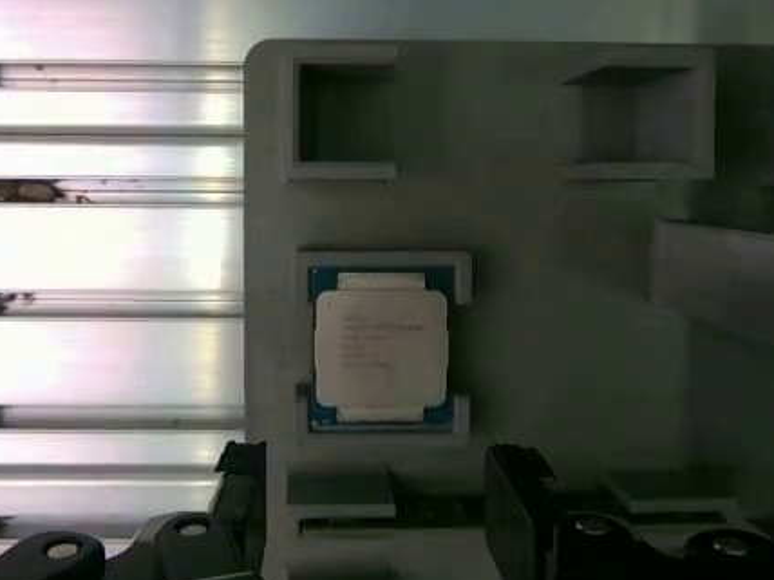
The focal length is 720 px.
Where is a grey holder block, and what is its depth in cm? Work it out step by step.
Position in the image: (644, 100)
Edges: (639, 51), (639, 179)
Size in pixels = 179 - 51 = 128 px
Physical size ~ 3.8 cm
Depth = focal length * physical size / size in pixels = 720 * 3.8 / 128 = 21.4 cm
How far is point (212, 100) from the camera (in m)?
0.25
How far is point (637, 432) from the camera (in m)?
0.25
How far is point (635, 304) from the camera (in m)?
0.25
